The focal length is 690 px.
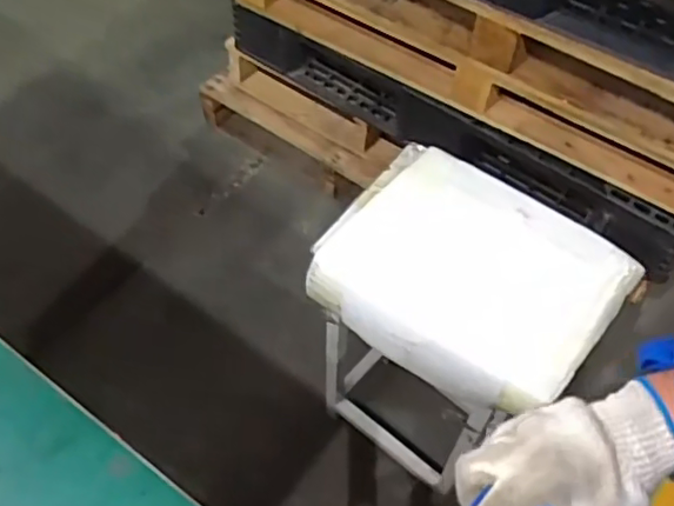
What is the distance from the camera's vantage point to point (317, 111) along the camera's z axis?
5.240 ft

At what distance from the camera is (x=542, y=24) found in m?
1.053

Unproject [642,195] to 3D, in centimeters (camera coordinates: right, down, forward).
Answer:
(54.9, -10.2, 121.2)

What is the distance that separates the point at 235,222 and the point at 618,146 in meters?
0.917

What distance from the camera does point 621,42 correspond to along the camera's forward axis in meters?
1.023

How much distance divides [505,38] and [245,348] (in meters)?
0.822

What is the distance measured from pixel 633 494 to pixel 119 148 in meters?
1.469

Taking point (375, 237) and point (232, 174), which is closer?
point (375, 237)

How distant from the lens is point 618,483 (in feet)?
1.440

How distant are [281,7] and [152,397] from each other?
0.823 meters

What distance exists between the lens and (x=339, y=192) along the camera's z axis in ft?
5.412

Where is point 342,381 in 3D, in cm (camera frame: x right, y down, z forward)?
(1.2, 25.2, 135.6)

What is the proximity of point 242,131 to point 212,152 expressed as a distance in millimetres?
95

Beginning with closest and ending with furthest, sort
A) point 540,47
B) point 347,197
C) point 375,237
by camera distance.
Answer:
point 375,237, point 540,47, point 347,197

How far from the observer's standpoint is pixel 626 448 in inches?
17.73

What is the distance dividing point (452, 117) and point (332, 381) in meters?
0.554

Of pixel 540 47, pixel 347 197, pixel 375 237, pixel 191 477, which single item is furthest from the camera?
pixel 347 197

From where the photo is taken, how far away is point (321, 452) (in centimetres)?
140.1

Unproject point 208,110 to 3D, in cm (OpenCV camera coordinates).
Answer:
(-32.3, -36.1, 176.6)

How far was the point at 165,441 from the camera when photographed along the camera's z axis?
1376 mm

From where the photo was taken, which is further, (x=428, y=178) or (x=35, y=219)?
(x=35, y=219)

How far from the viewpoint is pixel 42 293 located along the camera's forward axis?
1737mm

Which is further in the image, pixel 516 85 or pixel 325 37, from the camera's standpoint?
pixel 325 37
